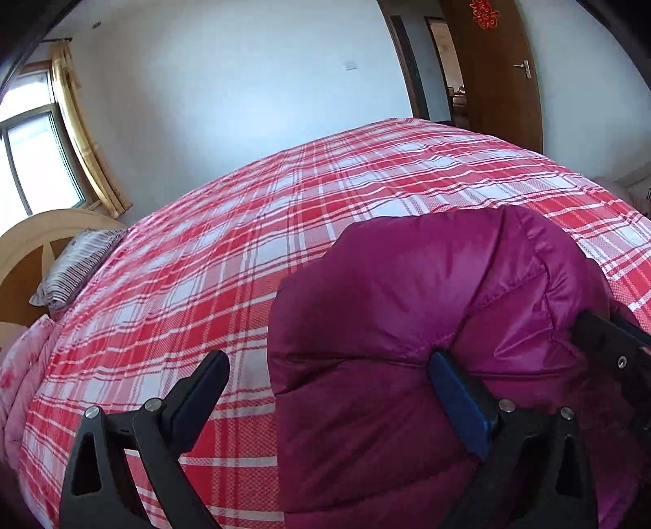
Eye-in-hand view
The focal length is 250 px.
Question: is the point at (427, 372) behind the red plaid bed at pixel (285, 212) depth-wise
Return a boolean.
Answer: False

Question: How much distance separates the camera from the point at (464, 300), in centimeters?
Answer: 10.0 cm

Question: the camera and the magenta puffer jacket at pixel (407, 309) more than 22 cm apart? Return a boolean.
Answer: False

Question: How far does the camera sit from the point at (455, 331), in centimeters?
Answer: 10.3 cm

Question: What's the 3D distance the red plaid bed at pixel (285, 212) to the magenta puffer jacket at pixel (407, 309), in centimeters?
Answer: 35.1 cm

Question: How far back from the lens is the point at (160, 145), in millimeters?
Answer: 1566 mm

